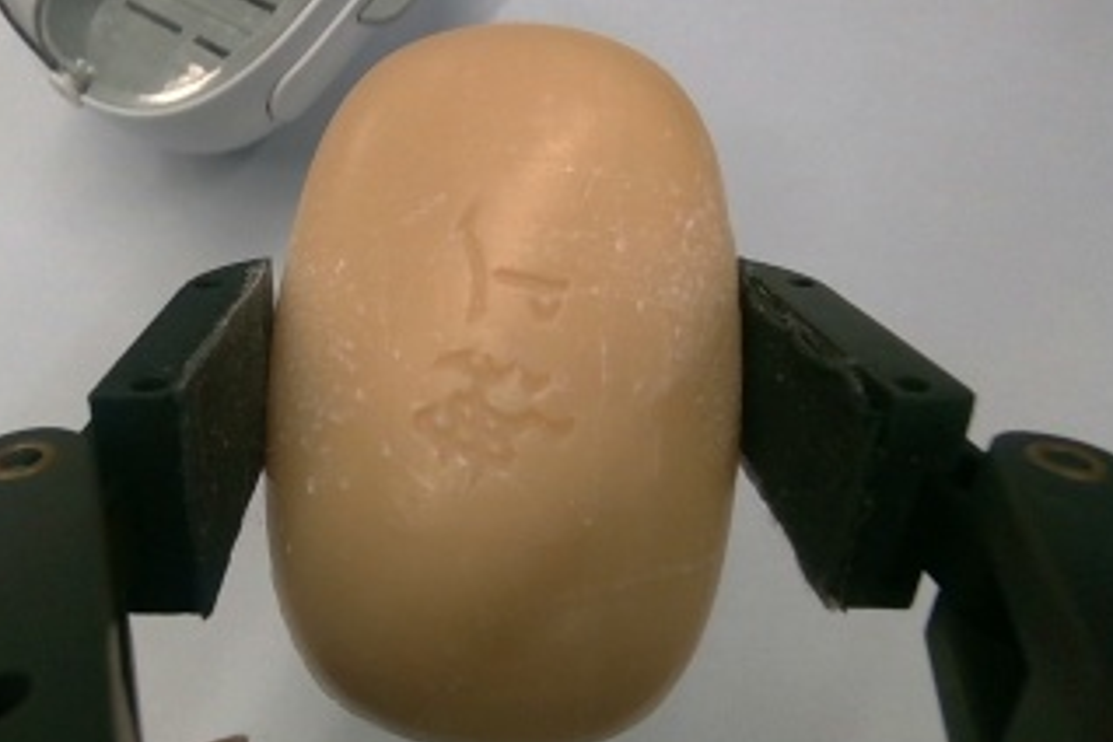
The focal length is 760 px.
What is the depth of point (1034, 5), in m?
0.22
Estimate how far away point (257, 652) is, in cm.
19.4
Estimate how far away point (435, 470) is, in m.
0.08
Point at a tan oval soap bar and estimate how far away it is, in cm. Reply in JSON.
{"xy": [505, 372], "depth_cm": 8.3}
